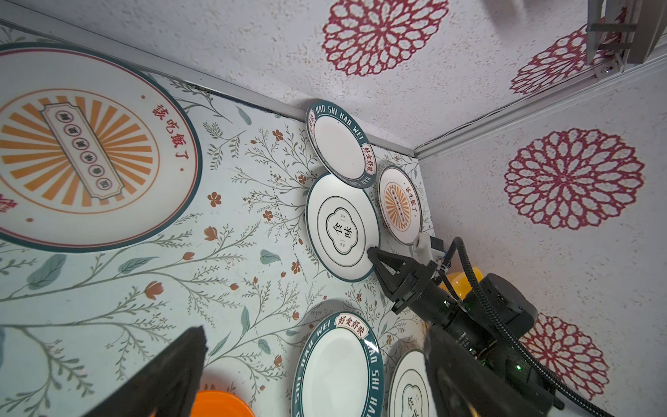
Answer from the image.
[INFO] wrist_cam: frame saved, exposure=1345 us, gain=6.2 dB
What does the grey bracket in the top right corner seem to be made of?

Metal

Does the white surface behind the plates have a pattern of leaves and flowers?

Yes, it is patterned with leaves and flowers.

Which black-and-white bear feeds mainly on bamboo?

The giant panda feeds mainly on bamboo.

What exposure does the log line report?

1345 us

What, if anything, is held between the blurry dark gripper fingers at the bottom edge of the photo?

The gripper does not appear to be holding anything.

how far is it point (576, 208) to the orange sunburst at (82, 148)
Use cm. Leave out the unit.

84.5

